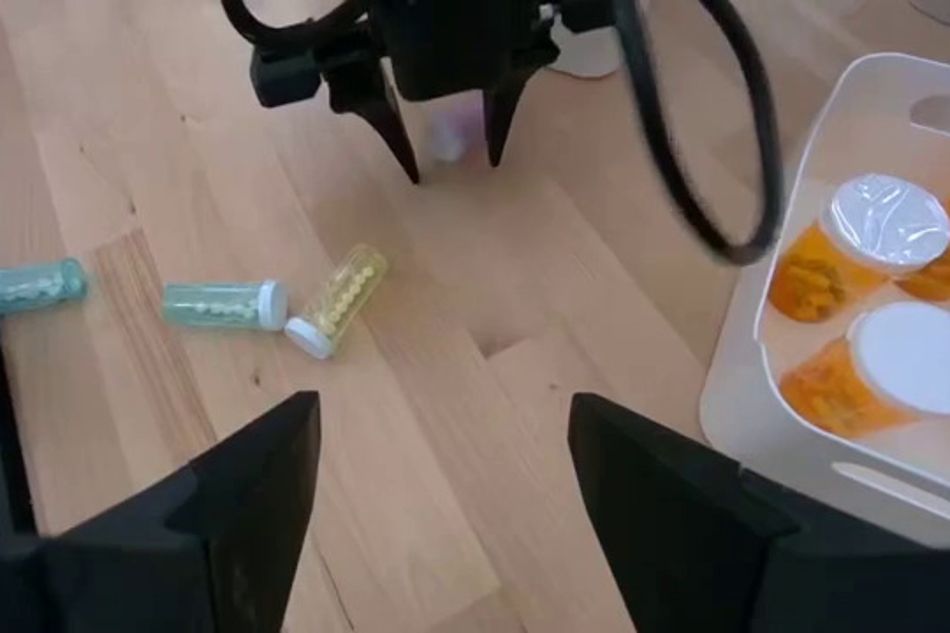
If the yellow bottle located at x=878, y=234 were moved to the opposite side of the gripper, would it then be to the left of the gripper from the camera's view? yes
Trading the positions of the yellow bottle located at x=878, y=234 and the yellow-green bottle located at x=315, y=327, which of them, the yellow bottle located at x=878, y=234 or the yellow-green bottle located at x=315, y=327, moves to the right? the yellow-green bottle
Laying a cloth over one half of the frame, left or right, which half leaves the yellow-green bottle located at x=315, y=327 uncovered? right
